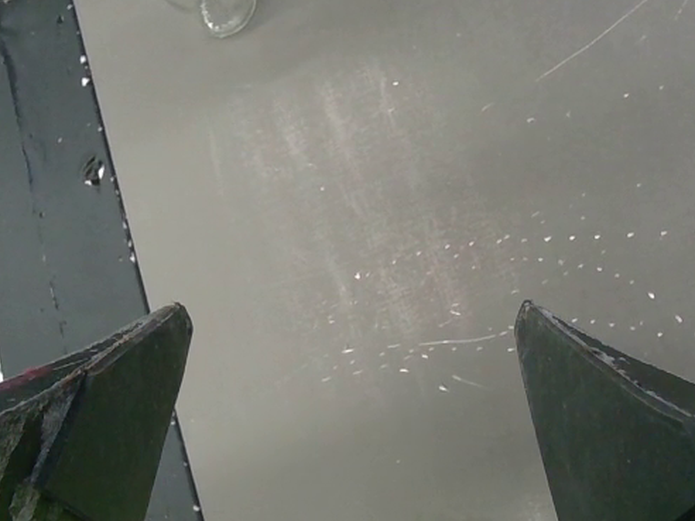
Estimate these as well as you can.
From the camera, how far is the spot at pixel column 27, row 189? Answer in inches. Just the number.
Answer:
15.1
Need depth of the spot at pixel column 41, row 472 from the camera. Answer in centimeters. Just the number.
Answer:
8.3
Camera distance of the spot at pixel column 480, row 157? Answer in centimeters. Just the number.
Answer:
29.3
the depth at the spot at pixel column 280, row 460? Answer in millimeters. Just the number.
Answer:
311
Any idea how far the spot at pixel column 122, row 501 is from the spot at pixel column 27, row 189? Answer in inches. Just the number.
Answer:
13.3
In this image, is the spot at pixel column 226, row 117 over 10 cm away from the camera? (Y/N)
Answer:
Y
